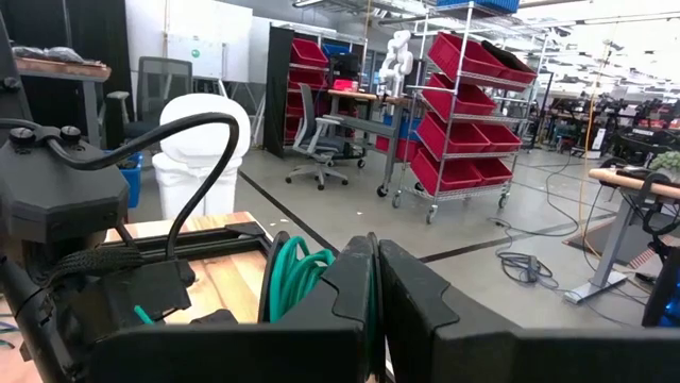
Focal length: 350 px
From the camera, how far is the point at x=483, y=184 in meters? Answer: 3.24 meters.
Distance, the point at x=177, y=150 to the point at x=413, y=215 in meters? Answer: 2.08 meters.
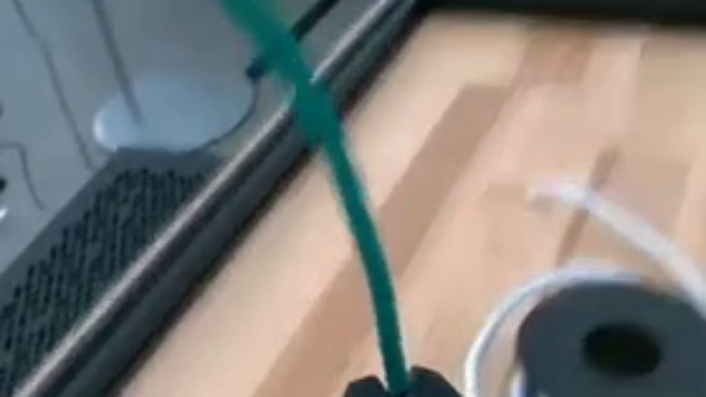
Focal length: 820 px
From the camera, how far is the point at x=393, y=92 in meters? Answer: 0.48 meters.
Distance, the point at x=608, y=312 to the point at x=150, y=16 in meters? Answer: 2.38 meters.
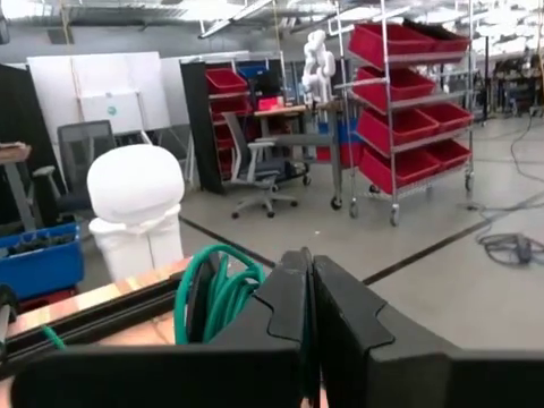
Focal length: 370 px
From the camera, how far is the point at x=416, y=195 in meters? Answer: 3.53 meters.
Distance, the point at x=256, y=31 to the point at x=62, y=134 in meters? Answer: 3.56 meters.
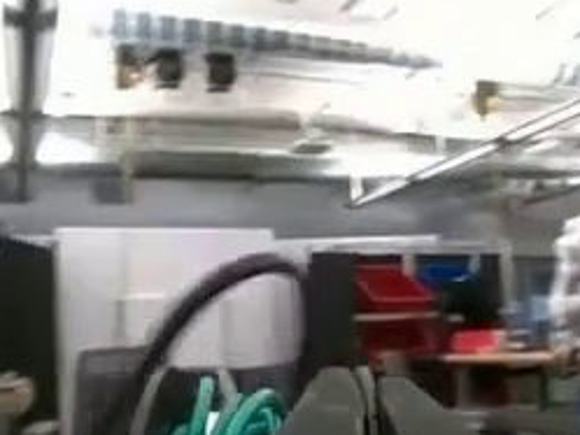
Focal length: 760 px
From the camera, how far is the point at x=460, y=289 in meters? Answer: 4.73 meters.
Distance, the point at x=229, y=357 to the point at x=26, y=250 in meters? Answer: 1.58 meters.
